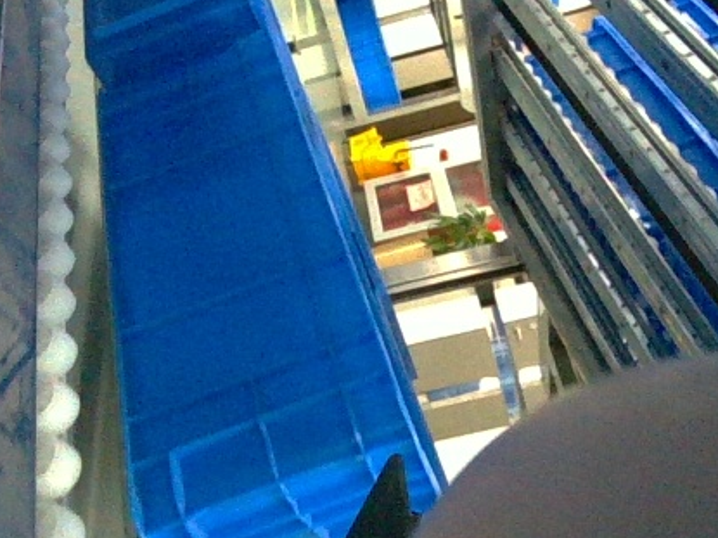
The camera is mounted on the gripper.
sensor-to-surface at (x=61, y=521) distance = 32.0 centimetres.
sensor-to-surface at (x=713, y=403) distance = 6.4 centimetres.
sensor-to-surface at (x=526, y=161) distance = 122.8 centimetres.
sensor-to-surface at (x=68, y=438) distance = 39.6 centimetres.
